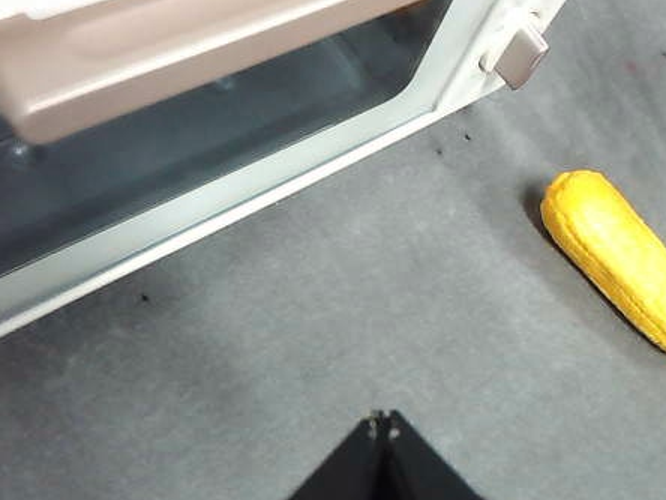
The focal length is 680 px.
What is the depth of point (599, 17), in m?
0.514
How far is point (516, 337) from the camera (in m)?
0.381
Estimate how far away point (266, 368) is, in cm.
33.3
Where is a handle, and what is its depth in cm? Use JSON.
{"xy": [77, 69], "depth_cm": 14.7}
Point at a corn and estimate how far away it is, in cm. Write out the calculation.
Position in the image: (590, 219)
Edge pixels: (605, 295), (662, 244)
Apparent span = √((662 - 605)² + (295 - 244)²) = 76 px
Real span ≈ 4.3 cm
Distance from the camera = focal length · real span / apparent span = 680 · 4.3 / 76 = 38.5 cm
